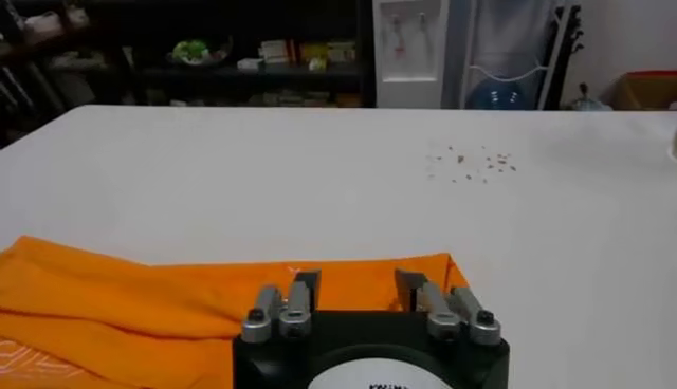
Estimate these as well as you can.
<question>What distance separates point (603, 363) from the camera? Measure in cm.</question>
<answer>Around 27.1 cm.</answer>
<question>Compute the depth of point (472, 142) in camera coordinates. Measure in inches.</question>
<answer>Its depth is about 20.7 in.</answer>
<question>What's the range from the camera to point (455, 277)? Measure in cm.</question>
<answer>It's roughly 33.7 cm from the lens.</answer>
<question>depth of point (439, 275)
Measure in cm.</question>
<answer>Somewhere near 34.0 cm.</answer>
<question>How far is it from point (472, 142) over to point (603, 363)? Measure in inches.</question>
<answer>13.1 in or so.</answer>
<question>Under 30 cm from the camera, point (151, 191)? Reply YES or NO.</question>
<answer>NO</answer>
